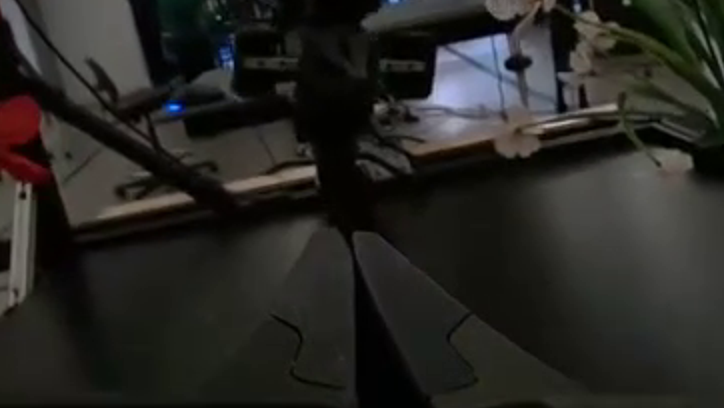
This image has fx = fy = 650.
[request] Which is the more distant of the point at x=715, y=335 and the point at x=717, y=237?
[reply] The point at x=717, y=237
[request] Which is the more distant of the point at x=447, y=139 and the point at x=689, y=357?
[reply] The point at x=447, y=139
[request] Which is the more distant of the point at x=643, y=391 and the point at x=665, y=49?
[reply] The point at x=643, y=391
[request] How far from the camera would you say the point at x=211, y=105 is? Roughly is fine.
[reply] Around 122 centimeters
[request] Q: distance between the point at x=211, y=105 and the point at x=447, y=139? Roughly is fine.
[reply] Around 55 centimeters
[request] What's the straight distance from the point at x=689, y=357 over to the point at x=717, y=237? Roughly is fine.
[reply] Around 16 centimeters
